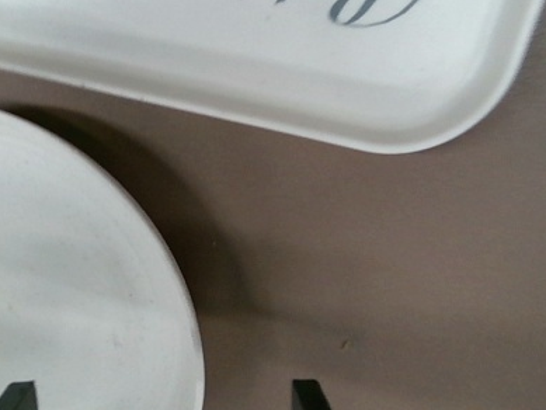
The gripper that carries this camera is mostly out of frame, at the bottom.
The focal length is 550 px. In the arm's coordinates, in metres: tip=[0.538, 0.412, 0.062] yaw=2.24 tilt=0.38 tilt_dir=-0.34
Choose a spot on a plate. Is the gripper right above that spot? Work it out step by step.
Plate: at (58, 282)
Spot straight below the gripper: (202, 335)
Error right in the picture ≈ -0.073 m
Error up in the picture ≈ 0.000 m
Picture right, in the arm's axes = (cos(yaw), sin(yaw)) = (cos(2.24), sin(2.24)) = (-0.620, 0.784)
Picture up, in the arm's axes = (-sin(yaw), cos(yaw)) = (-0.784, -0.620)
Move = error right × picture right + error up × picture up = -0.073 × (-0.620, 0.784) + 0.000 × (-0.784, -0.620) = (0.045, -0.057) m
Goal = tip + move = (0.538, 0.412) + (0.045, -0.057) = (0.583, 0.355) m
Distance to move = √(0.045² + (-0.057)²) = 0.073 m
Lined up (within 0.02 m)? 0.073 ≥ 0.02, so no
